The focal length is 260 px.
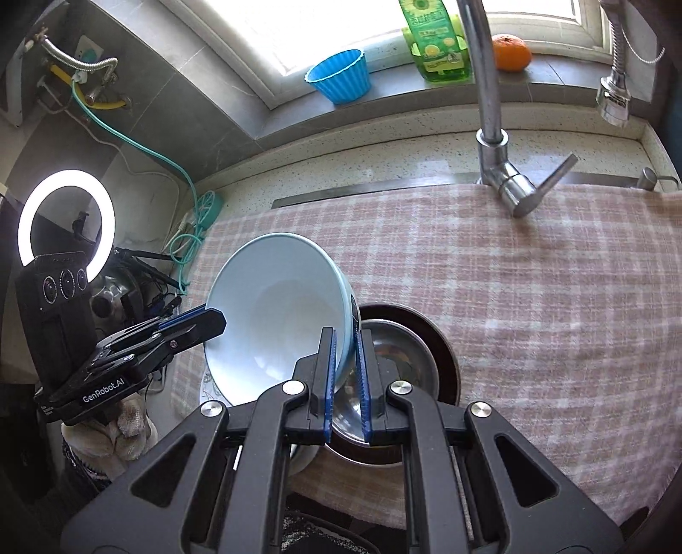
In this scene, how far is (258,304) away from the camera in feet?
0.57

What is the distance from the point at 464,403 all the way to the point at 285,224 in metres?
0.36

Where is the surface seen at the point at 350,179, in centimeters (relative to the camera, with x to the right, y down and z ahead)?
(1.4, -15.6, 43.8)

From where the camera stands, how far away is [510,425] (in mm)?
56

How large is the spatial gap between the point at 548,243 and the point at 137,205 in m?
0.88

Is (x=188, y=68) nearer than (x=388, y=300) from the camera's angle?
No

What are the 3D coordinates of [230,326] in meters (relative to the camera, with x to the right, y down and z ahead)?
(-0.079, 0.040, 0.170)

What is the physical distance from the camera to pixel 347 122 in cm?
41.9

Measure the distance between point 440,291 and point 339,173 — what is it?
29.4 cm

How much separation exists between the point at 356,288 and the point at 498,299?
164 millimetres

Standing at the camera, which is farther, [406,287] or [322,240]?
[322,240]

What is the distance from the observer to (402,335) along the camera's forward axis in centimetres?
20.8

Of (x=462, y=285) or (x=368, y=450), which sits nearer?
(x=368, y=450)

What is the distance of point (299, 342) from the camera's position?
0.16 m

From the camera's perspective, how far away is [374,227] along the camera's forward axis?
1.114ft

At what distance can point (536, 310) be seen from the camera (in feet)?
0.69

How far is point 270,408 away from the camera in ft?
0.22

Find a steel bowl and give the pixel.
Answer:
(397, 353)

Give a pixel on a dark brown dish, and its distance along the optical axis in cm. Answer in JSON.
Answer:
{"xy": [443, 353], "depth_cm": 18.4}
